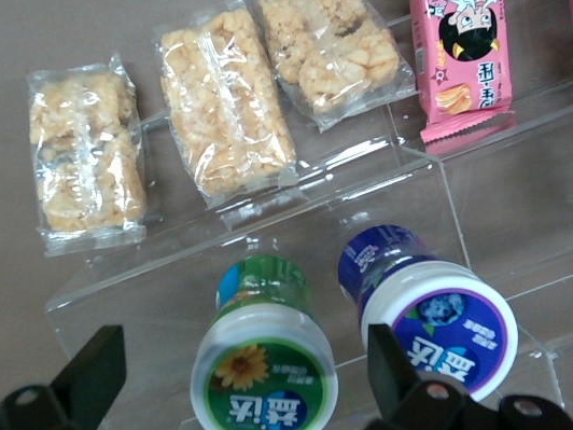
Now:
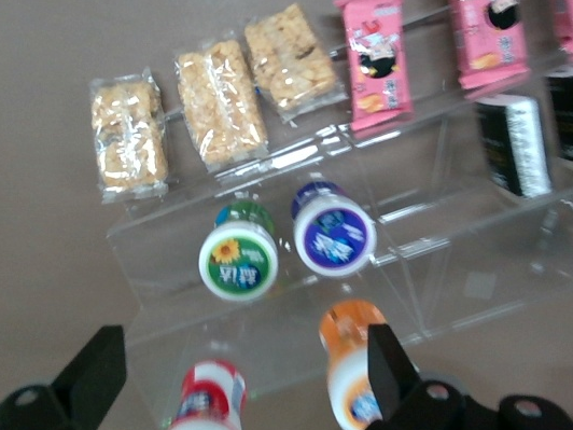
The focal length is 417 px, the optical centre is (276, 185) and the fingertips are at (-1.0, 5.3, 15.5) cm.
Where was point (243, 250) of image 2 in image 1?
[274, 364]
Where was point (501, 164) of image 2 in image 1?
out of view
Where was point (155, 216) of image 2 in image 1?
[125, 277]
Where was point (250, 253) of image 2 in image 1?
[288, 370]
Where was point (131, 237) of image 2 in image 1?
[86, 312]
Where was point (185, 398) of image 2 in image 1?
out of view
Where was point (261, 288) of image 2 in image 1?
out of view
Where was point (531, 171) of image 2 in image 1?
out of view
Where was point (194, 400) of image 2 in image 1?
out of view
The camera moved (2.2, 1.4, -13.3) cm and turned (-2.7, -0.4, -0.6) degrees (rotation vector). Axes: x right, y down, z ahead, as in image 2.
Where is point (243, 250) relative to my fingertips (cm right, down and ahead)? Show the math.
Same point in image 1: (274, 364)
Lens distortion: small
With the camera's turn undone = (274, 364) rotated by (2.7, 0.4, 0.6) degrees = (275, 341)
Disparity in y = 341 - 250 = 91 px
Pixels from centre = 341 - 185 = 156 px
Depth = (focal length * move down - pixels from centre * move ahead) / disparity = (417 * 1.4 - 156 * (-13.3)) / 91 = (583.8 - (-2074.8)) / 91 = 2658.6 / 91 = 29.2 cm
Right of the camera = (x - centre x) * depth / focal length = (243 - 276) * 29.2 / 417 = -2.3 cm
Down from the camera = (y - centre y) * depth / focal length = (250 - 185) * 29.2 / 417 = 4.6 cm
Offset = (right, down, depth) - fingertips = (-2.3, 4.6, 29.2) - (-1.0, 5.3, 15.5) = (-1.3, -0.7, 13.7) cm
Is that point where the fingertips would close? no
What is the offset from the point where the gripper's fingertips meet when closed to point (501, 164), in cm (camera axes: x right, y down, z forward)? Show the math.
Same point in image 1: out of view, so can't triangulate
Depth ~ 32.4 cm
Right of the camera ~ 17.7 cm
Down from the camera ~ -1.7 cm
Offset = (right, down, depth) - fingertips = (17.7, -1.7, 32.4) - (-1.0, 5.3, 15.5) = (18.7, -7.0, 16.9) cm
Is that point where the fingertips would close? no
